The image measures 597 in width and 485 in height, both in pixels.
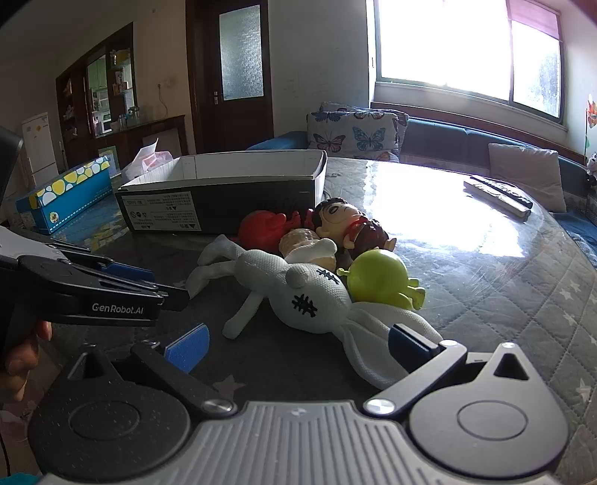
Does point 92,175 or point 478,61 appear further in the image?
point 478,61

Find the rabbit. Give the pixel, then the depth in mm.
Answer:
(298, 291), 185 mm

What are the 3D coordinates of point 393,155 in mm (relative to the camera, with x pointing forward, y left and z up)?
(1579, -591, 651)

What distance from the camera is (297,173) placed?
18.64 inches

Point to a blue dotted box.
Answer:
(63,201)

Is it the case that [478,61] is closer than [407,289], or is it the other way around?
[407,289]

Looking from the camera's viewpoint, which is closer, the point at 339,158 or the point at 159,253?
the point at 159,253

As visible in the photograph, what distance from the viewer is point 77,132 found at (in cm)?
302.3

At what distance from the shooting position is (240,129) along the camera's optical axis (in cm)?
242.1

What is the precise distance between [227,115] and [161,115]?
2.501ft

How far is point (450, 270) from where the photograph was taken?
0.266 m

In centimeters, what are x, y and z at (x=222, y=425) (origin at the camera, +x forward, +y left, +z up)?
(4.9, 1.6, -3.5)

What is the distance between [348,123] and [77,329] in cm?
176.6

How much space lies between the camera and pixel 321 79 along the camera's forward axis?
180.5 cm

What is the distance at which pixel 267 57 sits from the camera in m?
1.809

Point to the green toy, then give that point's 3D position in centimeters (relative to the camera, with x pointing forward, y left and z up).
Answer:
(380, 278), at (19.5, -5.9, -1.4)

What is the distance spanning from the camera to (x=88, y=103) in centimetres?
289.4

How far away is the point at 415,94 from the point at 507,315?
2.580 meters

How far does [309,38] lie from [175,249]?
215.4cm

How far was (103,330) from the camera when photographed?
0.199 m
